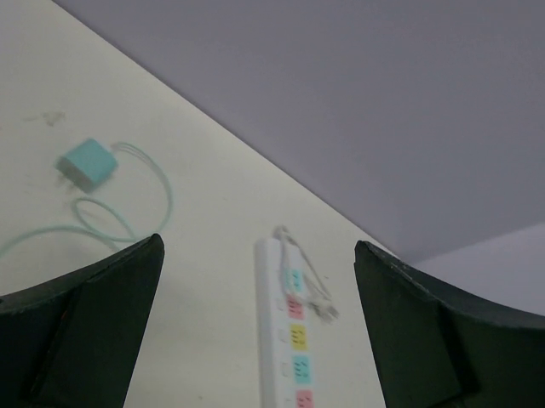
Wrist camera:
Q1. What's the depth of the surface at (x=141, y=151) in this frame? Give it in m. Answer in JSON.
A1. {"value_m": 0.436}

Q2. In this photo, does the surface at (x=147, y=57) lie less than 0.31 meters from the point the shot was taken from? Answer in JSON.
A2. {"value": false}

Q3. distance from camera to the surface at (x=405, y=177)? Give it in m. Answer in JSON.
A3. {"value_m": 0.680}

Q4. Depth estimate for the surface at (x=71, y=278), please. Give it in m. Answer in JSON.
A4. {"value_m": 0.096}

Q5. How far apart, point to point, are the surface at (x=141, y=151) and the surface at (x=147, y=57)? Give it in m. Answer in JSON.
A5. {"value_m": 0.160}

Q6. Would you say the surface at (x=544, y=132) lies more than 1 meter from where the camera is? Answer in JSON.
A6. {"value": false}

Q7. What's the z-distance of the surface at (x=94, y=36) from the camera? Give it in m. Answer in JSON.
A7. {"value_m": 0.456}

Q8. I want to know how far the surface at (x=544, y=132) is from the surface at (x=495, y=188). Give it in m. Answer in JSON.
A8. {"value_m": 0.155}

